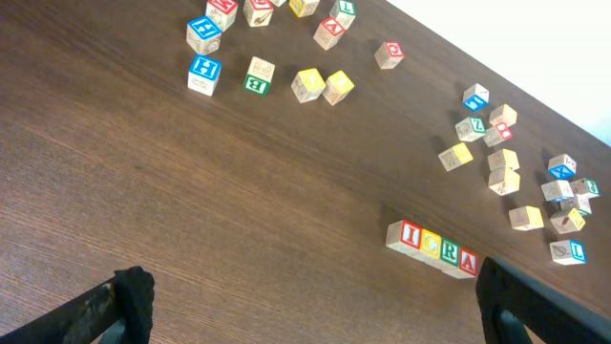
Scrolling through this picture from its lower end, which of the cube at 389,55 or the plain wooden block at 525,215 do you come across first?

the plain wooden block

Which way, right or left in the camera's view, would the cube at 389,55 move if kicked on the side turned toward the plain wooden block at 525,215?

left

Keeping the plain wooden block at 525,215 visible while masking the cube at 389,55, from which side of the image should a card slide in: left or right?

left

